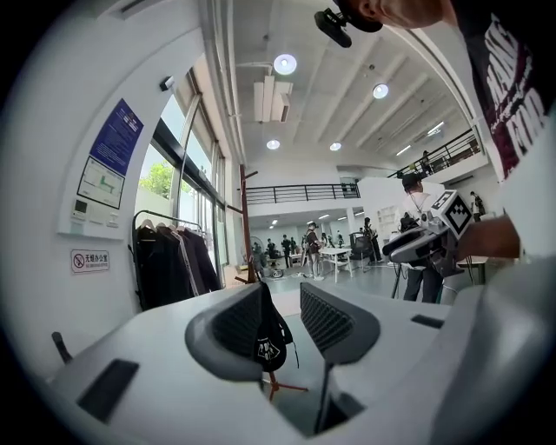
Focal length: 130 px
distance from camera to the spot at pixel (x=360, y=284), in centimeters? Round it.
237 centimeters
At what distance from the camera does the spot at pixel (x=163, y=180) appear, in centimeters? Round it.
134 centimeters
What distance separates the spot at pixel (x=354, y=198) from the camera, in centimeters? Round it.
620 centimeters
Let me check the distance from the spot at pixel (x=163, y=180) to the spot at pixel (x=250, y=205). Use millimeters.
4279 millimeters
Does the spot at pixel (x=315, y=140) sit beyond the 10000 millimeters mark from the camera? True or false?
false
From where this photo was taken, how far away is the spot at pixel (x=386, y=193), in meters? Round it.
4.70 meters
